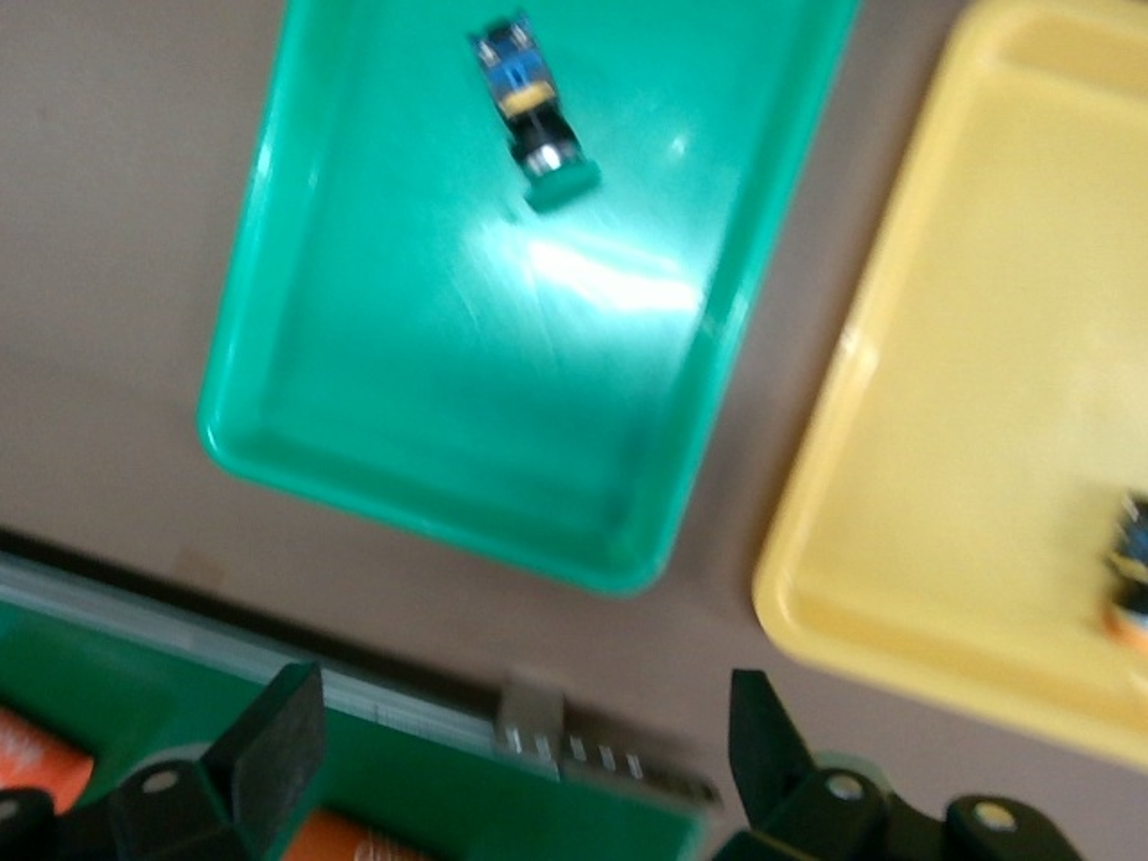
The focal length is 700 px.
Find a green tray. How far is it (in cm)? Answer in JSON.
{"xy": [472, 368], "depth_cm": 36.9}
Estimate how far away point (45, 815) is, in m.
0.100
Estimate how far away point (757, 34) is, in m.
0.337
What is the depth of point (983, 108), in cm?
33.5
